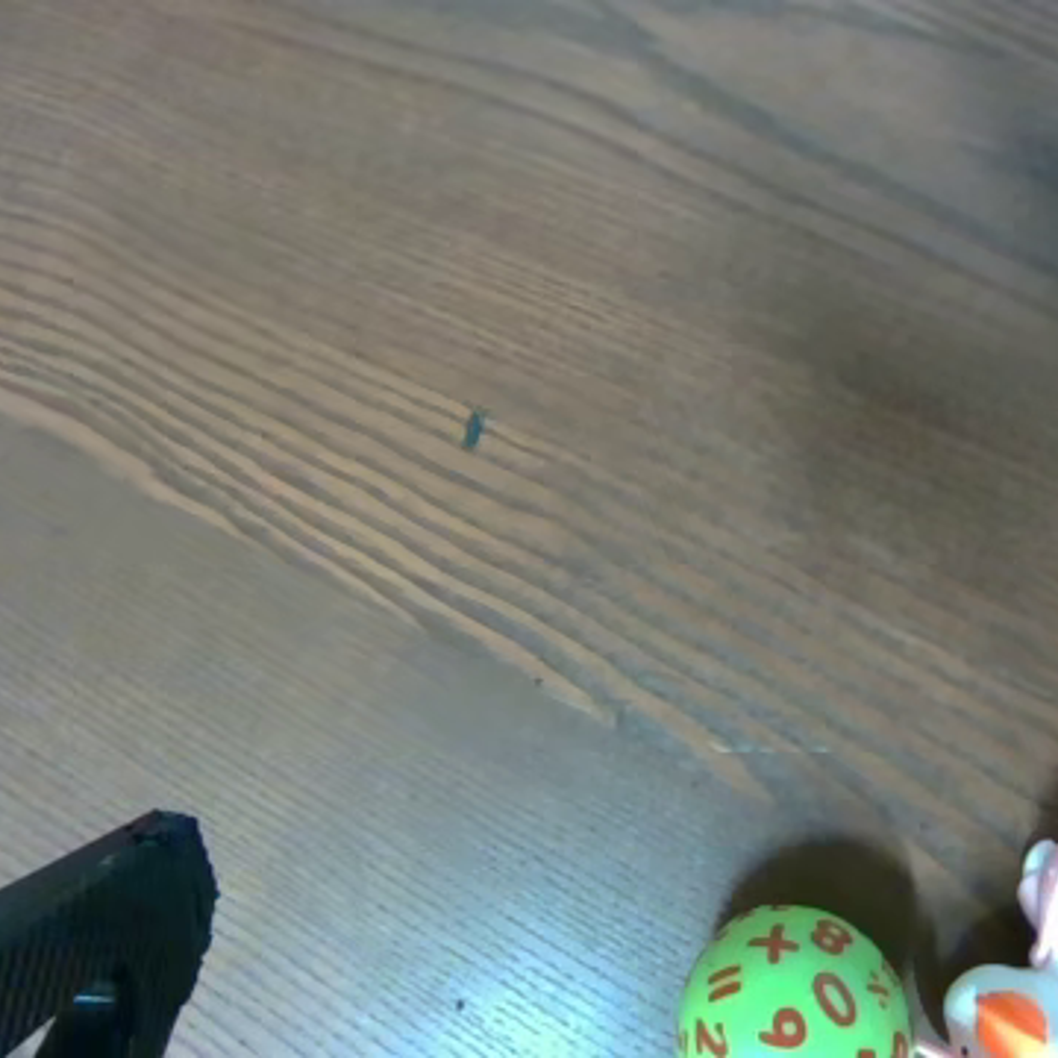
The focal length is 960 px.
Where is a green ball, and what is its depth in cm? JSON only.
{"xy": [800, 994], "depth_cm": 25.1}
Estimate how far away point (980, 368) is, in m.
0.34
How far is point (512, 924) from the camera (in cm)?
31.8
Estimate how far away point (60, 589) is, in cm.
36.5
